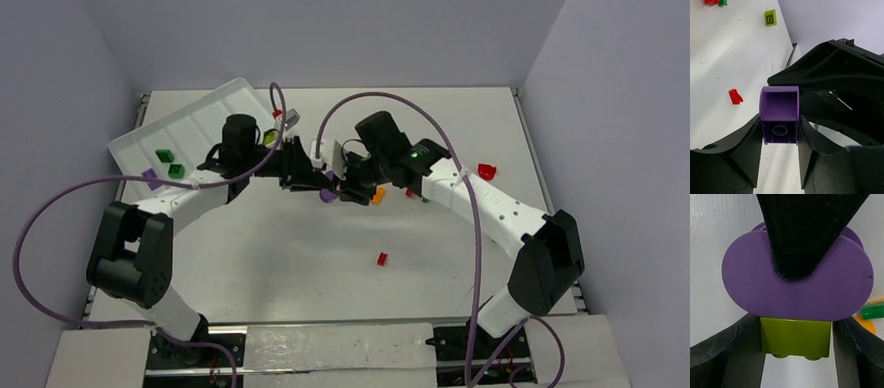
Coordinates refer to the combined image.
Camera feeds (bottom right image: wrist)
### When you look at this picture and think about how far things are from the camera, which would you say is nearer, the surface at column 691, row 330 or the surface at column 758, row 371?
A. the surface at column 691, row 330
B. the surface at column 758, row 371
B.

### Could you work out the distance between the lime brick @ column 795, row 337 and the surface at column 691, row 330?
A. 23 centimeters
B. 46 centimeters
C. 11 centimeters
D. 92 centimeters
A.

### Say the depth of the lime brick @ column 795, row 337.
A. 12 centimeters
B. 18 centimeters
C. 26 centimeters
A.

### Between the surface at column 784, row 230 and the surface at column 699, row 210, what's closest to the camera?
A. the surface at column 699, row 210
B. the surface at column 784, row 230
B.

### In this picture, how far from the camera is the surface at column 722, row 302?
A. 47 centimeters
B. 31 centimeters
B.

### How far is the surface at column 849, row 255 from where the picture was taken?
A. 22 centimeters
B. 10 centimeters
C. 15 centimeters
B.

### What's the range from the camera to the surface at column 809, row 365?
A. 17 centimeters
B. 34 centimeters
B.

